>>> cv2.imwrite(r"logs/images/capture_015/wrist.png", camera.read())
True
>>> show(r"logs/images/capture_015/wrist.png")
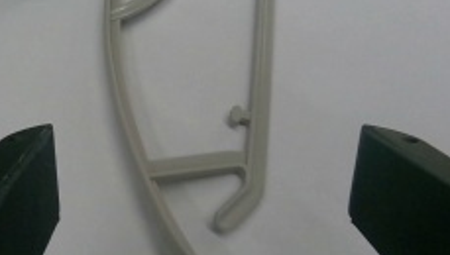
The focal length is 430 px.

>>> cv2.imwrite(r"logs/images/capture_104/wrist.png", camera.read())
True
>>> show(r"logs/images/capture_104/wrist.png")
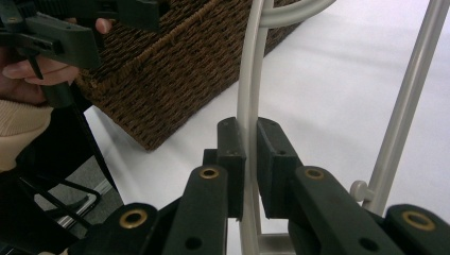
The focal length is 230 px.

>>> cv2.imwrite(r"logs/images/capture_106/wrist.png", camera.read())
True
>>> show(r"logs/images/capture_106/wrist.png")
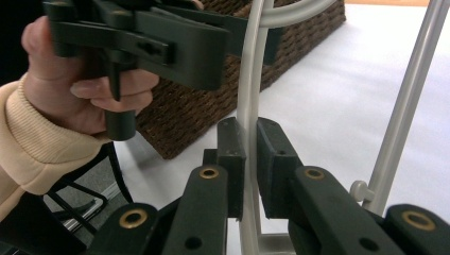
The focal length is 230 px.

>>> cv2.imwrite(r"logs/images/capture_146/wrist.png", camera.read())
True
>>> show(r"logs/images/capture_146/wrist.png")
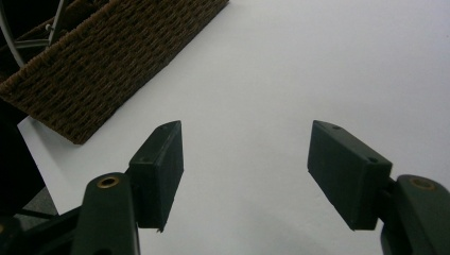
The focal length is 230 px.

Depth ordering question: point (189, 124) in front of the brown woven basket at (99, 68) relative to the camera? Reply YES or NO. YES.
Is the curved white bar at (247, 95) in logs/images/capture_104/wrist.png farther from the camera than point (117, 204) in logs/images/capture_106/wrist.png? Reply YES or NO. NO.
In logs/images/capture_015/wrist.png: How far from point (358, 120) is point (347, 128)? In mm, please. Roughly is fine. 8
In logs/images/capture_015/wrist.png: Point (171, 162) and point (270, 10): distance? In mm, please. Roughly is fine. 113
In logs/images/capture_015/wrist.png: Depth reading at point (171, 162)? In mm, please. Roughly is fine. 210
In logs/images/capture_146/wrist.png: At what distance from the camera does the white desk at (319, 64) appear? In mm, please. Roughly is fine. 258
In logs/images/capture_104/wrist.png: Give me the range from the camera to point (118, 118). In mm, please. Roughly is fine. 289
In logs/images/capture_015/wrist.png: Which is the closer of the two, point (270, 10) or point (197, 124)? point (197, 124)
